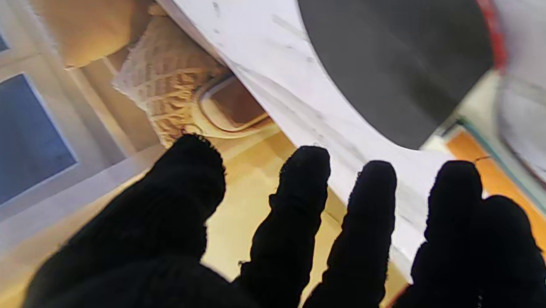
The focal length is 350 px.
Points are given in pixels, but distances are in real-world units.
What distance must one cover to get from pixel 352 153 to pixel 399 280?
245 mm

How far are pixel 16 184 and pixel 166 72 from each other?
0.283 meters

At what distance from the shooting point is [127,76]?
636 mm

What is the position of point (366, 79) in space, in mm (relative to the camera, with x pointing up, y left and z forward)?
(54, -69, 250)

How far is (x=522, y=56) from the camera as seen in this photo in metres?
0.146

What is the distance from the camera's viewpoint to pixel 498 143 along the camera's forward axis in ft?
0.606

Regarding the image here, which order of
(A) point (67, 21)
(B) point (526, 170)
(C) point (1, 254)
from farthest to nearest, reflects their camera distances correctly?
(A) point (67, 21) → (C) point (1, 254) → (B) point (526, 170)

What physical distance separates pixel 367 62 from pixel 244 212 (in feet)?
1.131

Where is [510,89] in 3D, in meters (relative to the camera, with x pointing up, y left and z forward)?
(0.032, -0.116, 0.160)

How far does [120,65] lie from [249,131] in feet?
0.886

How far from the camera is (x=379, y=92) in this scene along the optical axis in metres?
0.245

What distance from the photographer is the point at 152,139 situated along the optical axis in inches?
22.79

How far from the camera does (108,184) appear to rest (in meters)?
0.544

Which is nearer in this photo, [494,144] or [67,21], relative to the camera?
[494,144]

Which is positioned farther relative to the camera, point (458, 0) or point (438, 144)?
point (438, 144)

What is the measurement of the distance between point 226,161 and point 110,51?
1.025 feet

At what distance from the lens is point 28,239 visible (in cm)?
50.5

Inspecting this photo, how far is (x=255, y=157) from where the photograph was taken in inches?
22.30

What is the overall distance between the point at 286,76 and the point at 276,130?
0.216 m

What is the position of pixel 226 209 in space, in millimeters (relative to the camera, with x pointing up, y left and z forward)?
(-84, 68, 529)

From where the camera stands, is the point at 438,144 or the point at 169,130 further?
the point at 169,130

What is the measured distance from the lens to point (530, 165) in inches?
6.85

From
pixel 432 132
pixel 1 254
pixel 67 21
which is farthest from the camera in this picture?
pixel 67 21
